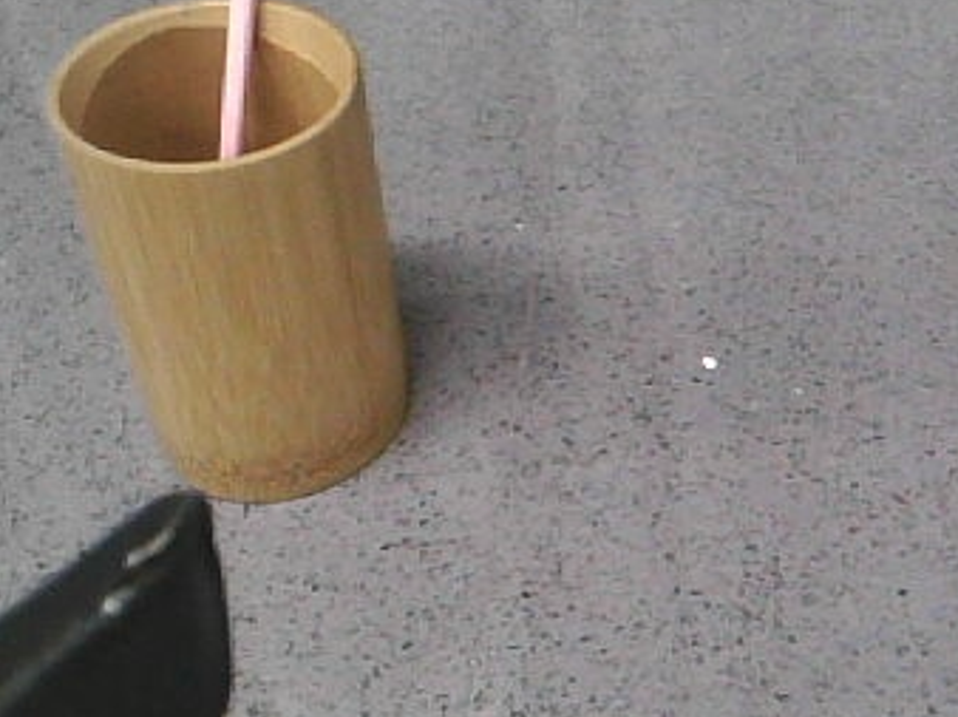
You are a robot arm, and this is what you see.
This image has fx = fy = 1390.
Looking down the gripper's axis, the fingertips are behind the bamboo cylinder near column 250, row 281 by 231 mm.
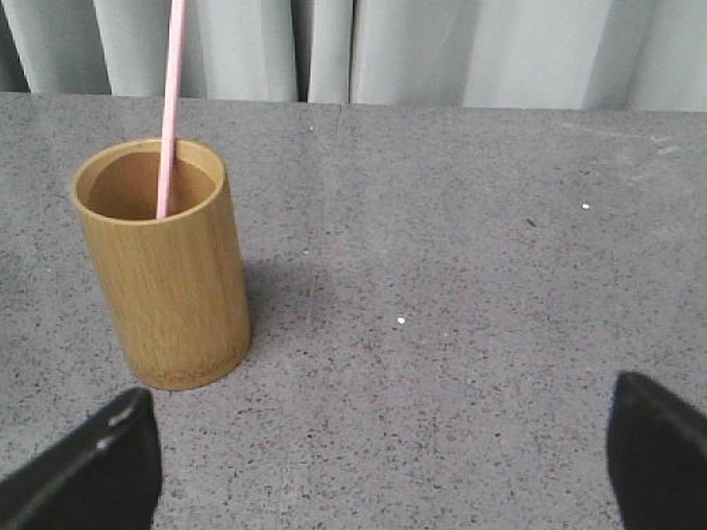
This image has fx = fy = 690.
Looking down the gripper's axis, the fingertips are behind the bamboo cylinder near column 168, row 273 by 228 mm.
